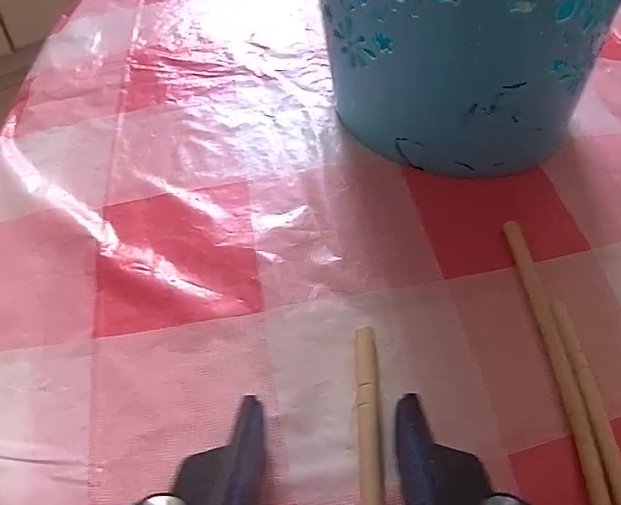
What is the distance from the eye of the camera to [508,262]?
6.16 inches

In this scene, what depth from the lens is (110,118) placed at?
213mm

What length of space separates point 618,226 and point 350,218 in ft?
0.326

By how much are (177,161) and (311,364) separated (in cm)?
10.0

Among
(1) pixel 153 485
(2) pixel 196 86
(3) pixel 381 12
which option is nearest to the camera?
(1) pixel 153 485

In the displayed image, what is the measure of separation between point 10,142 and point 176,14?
0.406ft

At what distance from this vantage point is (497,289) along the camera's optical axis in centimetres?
15.1

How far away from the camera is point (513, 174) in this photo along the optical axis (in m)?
0.179

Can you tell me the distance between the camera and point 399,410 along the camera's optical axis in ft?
0.379

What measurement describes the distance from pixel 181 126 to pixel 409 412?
15.2 cm

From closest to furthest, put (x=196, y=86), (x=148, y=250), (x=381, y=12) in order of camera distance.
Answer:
(x=381, y=12) → (x=148, y=250) → (x=196, y=86)

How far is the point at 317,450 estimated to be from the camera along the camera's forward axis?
124 mm

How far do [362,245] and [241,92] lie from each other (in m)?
0.099

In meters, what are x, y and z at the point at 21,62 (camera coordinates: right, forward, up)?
(-0.733, 1.088, 0.488)

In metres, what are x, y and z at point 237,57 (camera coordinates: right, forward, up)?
(-0.036, 0.237, 0.096)

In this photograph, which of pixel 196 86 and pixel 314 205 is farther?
pixel 196 86

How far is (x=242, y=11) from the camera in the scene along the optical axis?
267 mm

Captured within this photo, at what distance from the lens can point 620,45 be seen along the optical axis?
0.239 meters

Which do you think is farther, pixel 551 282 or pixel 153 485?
pixel 551 282

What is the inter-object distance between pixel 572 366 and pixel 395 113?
0.326ft

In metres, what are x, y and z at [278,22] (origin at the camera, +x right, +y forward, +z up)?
(-0.018, 0.256, 0.123)

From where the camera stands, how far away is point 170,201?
7.10 inches

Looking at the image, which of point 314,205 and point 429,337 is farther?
point 314,205
